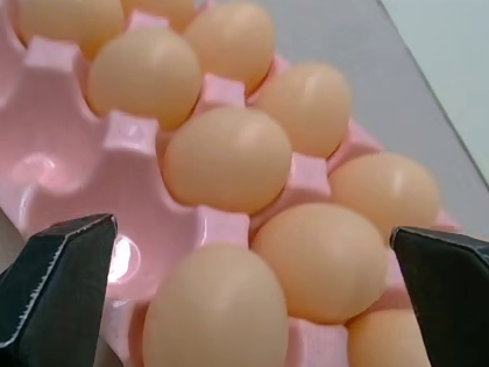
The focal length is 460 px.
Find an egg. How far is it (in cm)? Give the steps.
Pixel: (215, 330)
Endpoints: (146, 317), (287, 340)
Size in pixels = sqrt((287 - 146)^2 + (340 - 317)^2) = 143 px
Physical size ≈ 3.7 cm
Depth = focal length * physical size / size in pixels = 460 * 3.7 / 143 = 11.9 cm
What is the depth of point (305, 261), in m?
0.136
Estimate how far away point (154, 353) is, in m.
0.114
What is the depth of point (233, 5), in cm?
20.0
